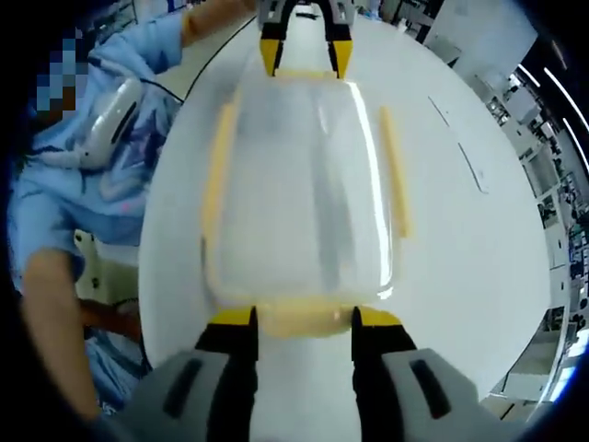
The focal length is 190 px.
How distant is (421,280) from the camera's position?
0.197m

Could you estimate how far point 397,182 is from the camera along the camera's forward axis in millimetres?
236

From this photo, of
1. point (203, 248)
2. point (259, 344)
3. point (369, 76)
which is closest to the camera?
point (259, 344)

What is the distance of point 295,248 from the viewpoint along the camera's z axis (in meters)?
0.193

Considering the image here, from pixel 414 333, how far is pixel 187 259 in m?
0.270

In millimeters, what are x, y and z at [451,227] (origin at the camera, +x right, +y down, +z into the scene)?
(216, 6, 226)

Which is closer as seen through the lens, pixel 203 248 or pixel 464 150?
pixel 203 248

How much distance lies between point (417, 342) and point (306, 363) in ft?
0.437

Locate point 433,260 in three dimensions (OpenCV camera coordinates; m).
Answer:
(0.164, 0.047, 0.206)

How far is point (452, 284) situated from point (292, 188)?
248 millimetres

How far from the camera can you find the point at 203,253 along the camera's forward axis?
180mm

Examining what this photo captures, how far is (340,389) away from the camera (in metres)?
0.148

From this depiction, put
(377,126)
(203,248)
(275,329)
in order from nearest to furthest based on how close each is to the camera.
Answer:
(275,329), (203,248), (377,126)

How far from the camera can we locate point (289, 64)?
1.037 ft

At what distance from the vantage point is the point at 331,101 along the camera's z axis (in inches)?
10.94

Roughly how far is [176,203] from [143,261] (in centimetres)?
8.3

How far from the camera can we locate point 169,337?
0.145m

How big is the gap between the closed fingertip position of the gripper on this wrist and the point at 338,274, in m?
0.064

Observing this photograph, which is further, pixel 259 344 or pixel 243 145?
pixel 243 145

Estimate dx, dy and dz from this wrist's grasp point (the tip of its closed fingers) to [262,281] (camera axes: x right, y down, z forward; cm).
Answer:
(-5.2, 0.0, 5.0)

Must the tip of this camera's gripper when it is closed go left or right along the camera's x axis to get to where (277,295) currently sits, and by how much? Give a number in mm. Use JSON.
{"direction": "left", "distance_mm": 37}

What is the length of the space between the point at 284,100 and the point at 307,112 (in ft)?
0.155

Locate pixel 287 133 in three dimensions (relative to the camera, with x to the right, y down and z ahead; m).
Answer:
(-0.023, -0.122, 0.241)

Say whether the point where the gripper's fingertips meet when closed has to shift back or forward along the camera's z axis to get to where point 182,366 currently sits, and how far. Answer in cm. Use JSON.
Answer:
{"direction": "back", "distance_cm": 8.5}

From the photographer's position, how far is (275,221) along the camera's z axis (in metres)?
0.199

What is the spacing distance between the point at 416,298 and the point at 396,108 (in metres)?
0.338
